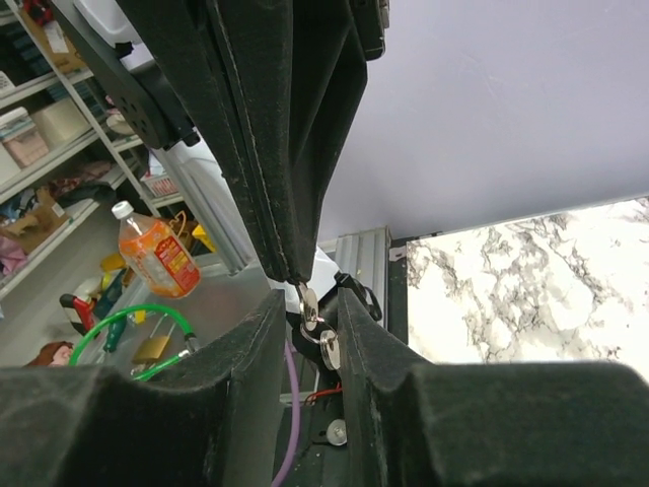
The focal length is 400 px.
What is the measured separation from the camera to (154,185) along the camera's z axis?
2.354 metres

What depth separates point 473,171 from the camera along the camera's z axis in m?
0.632

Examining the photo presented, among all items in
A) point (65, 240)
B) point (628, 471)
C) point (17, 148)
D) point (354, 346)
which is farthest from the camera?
point (65, 240)

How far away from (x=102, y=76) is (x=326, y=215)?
45.4 centimetres

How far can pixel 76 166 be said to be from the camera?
8.046 ft

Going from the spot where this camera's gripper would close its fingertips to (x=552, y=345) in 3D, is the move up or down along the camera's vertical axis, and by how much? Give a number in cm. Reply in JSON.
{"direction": "down", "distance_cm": 9.1}

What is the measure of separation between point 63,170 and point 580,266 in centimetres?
270.4

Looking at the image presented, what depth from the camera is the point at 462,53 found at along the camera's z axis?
1.731 feet

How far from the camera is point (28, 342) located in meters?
1.964

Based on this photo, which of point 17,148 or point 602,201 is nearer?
point 602,201

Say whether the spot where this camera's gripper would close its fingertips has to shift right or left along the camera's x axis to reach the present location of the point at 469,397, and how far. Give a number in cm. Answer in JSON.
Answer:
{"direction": "right", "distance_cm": 1.8}

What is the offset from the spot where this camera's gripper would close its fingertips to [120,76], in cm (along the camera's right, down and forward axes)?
(-15.0, -14.7, 14.8)

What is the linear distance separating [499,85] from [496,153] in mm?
103

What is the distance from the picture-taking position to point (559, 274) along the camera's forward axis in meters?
0.509

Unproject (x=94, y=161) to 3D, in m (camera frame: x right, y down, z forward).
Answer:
(-1.475, -0.532, 2.503)

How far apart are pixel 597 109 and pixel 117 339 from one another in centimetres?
85.7

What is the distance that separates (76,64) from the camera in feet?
6.315

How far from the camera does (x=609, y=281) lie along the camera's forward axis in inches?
18.69

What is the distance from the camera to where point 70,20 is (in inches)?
11.42

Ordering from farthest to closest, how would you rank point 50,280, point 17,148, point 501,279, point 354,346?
point 50,280, point 17,148, point 501,279, point 354,346

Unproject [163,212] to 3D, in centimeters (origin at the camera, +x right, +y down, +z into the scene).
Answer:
(-102.3, -20.7, 248.2)

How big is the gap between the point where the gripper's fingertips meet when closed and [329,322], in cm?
26.2

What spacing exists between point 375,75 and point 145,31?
51.5 cm

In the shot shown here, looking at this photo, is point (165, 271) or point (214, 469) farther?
point (165, 271)

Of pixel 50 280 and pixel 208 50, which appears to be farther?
pixel 50 280

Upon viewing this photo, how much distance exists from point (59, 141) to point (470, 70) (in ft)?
7.307

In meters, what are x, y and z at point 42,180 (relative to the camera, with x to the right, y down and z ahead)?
(-1.624, -0.373, 2.241)
